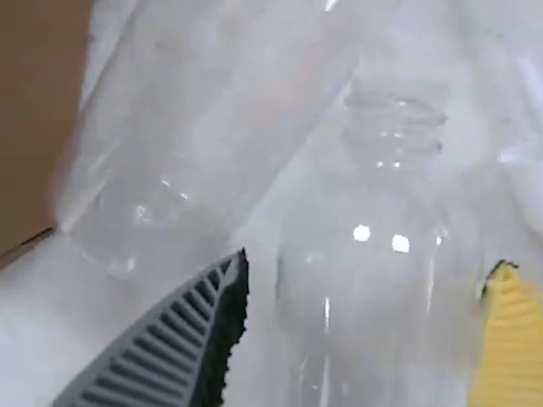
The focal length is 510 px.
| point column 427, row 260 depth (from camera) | 131 millimeters |
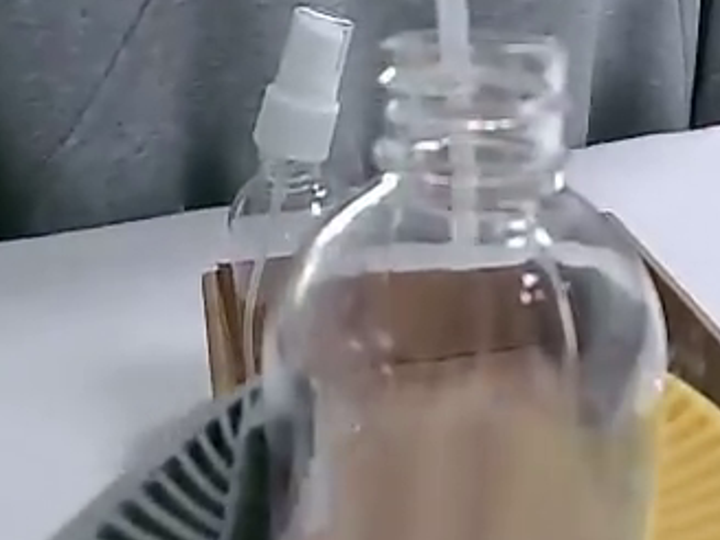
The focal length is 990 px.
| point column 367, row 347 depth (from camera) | 96 millimeters |
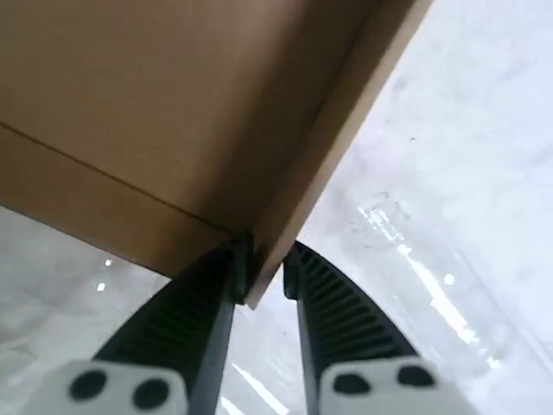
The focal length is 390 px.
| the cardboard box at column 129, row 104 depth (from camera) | 142 millimeters |
